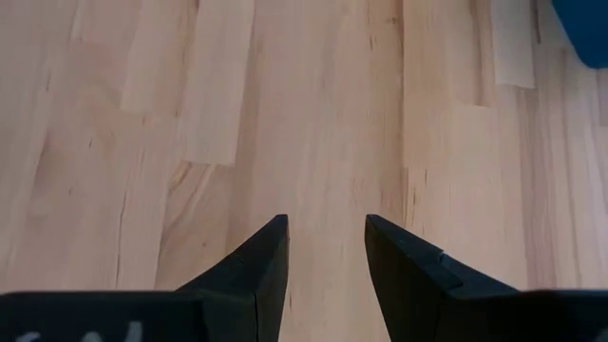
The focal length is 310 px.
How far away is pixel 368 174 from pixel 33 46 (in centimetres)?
27.5

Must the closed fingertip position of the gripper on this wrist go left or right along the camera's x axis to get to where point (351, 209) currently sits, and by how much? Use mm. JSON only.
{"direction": "right", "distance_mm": 29}

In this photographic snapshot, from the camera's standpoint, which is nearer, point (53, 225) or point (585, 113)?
point (53, 225)

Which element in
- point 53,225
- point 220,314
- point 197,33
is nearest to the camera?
point 220,314

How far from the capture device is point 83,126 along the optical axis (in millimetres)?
224

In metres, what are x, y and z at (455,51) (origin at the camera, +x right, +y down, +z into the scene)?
(0.145, -0.114, 0.288)

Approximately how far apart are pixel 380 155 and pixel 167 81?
181mm

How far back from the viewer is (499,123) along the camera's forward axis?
0.919 feet

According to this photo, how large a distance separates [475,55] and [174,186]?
29.3 centimetres

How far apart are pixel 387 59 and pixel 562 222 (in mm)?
213

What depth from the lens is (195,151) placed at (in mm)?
233

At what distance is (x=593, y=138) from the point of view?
29.3 centimetres

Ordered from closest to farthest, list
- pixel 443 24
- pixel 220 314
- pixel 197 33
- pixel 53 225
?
pixel 220 314 < pixel 53 225 < pixel 197 33 < pixel 443 24

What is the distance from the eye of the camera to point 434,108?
273mm

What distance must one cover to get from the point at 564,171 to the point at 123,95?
1.269 feet

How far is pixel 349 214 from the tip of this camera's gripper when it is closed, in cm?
13.6

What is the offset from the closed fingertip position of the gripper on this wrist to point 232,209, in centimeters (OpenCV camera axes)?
(-6.2, 0.9, 11.9)

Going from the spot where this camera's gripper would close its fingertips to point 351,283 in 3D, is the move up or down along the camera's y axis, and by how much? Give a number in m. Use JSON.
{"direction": "down", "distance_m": 0.065}

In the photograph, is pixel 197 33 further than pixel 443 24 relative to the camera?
No

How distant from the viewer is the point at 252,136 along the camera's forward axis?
0.242 metres

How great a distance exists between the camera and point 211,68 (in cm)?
24.9

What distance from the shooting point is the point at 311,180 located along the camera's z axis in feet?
0.795

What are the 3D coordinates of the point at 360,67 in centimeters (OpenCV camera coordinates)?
(5.1, -9.2, 26.9)

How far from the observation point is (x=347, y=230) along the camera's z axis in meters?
0.239

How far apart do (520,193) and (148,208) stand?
30.7cm

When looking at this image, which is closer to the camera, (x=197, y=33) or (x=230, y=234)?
(x=230, y=234)

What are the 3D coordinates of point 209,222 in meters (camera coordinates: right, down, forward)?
(-0.067, 0.036, 0.224)
